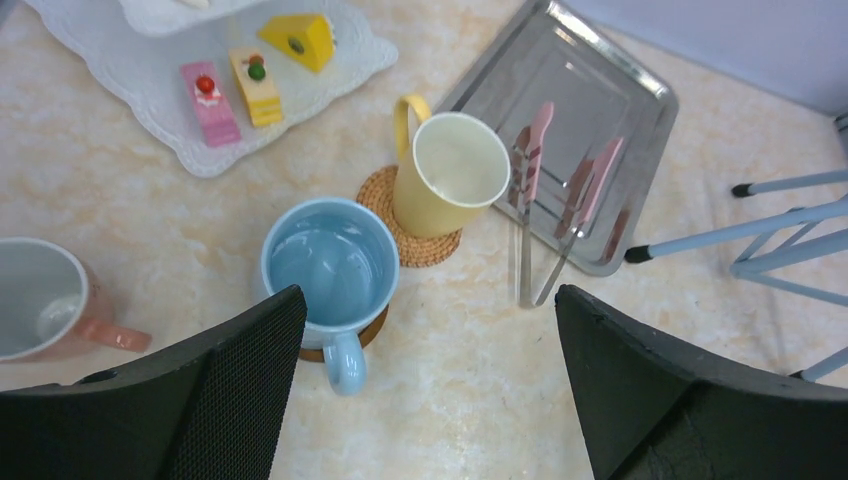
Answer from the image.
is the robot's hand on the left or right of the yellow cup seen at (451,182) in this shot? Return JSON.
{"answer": "left"}
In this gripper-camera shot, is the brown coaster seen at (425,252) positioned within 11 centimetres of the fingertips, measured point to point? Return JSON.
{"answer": false}
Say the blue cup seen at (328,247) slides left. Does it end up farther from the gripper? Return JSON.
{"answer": true}
